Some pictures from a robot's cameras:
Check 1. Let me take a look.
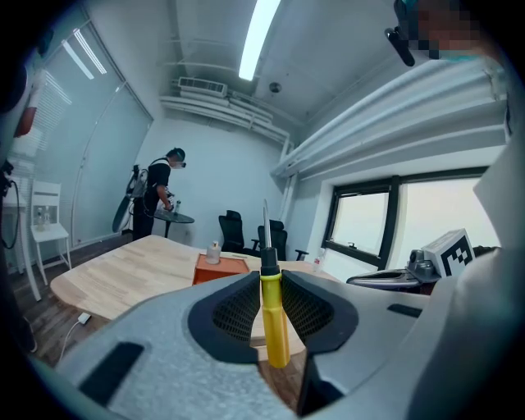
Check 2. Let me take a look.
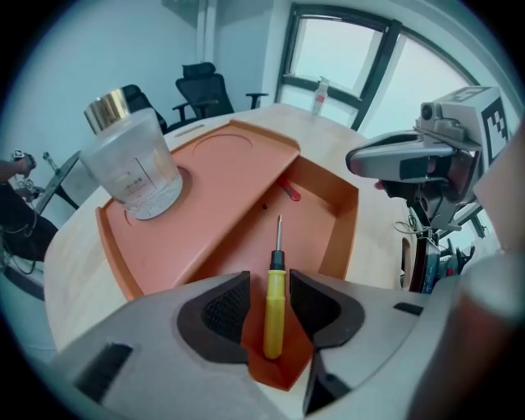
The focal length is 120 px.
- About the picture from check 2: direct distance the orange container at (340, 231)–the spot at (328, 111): 5 ft.
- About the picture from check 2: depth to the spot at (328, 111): 3 ft.
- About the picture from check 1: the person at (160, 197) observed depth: 4 ft.
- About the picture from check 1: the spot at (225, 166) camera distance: 8 ft.
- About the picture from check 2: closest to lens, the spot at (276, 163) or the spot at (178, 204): The spot at (178, 204).
